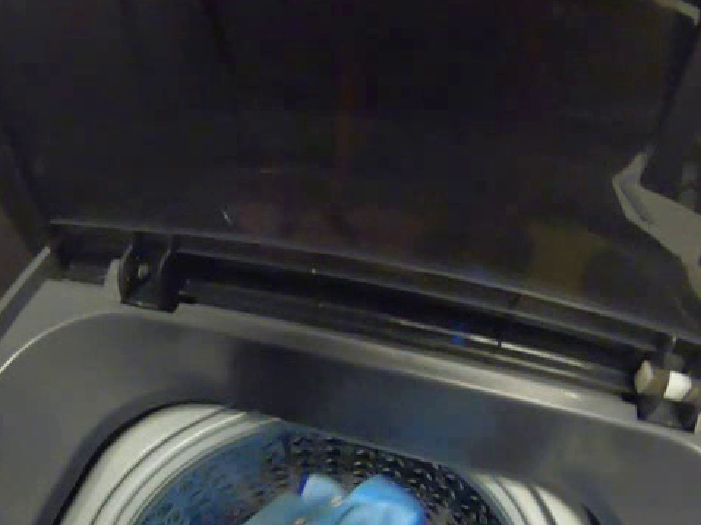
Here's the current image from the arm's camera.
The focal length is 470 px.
the spot at pixel (391, 364) distance from the washing machine seen at (144, 370) - 150 mm
estimated depth of the spot at pixel (391, 364) - 210 mm
d(the spot at pixel (185, 146), the spot at pixel (98, 417)) - 196 mm
the spot at pixel (125, 401) range from camera - 263 mm
the washing machine seen at (144, 370) range from camera - 255 mm
the spot at pixel (98, 417) camera distance - 249 mm
